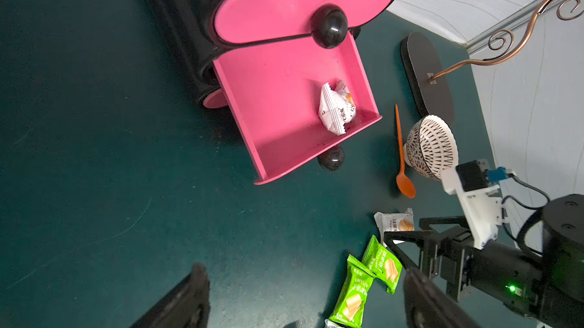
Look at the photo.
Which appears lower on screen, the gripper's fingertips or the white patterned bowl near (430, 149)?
The gripper's fingertips are lower in the image.
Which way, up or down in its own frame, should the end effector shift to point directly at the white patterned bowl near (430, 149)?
In the gripper frame, the vertical direction toward the white patterned bowl near (430, 149) is down.
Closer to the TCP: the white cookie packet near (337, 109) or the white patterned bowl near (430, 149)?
Looking at the white cookie packet near (337, 109) and the white patterned bowl near (430, 149), the one closer to the robot's fingers is the white cookie packet.
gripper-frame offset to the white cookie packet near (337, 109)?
The fingertips will meet the white cookie packet near (337, 109) after a gripper-frame move of 0.031 m to the right, 0.028 m up and 0.166 m forward.
